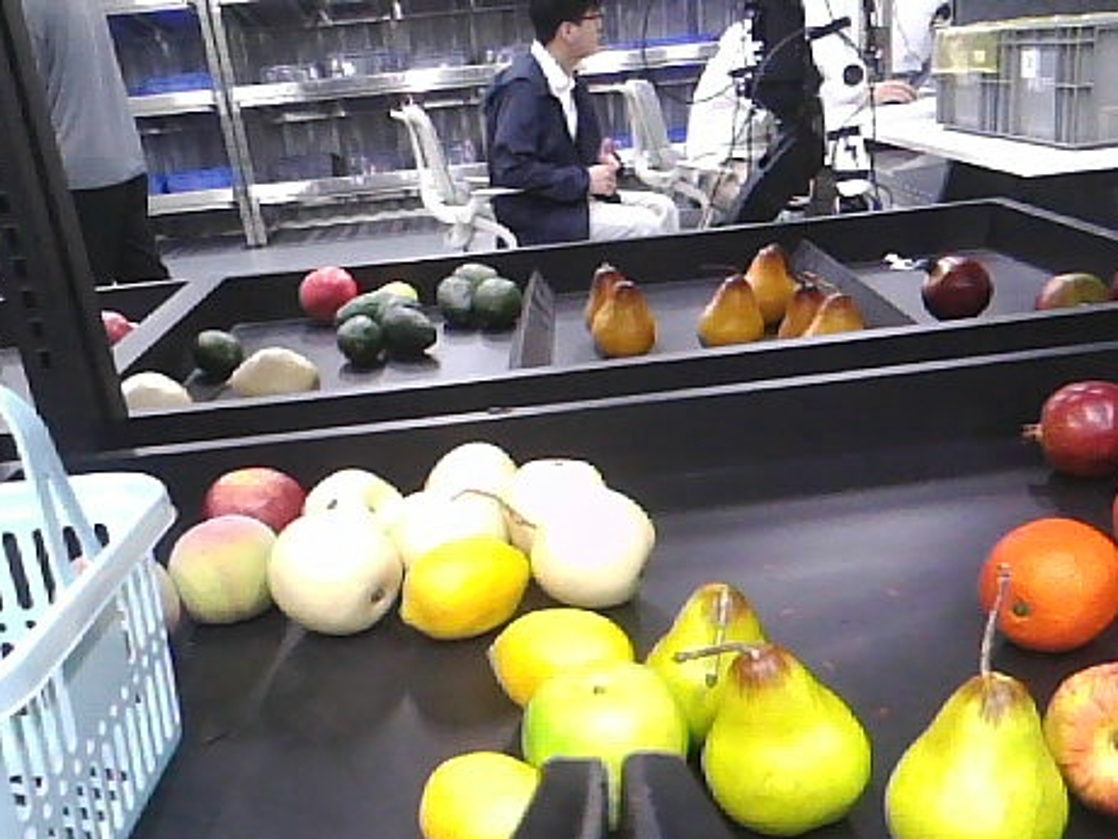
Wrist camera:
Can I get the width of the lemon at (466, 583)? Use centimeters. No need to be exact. 8 centimeters
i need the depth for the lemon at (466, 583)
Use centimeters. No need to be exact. 76 centimeters
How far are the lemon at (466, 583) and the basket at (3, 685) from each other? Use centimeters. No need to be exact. 34 centimeters
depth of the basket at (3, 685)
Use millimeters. 451 millimeters
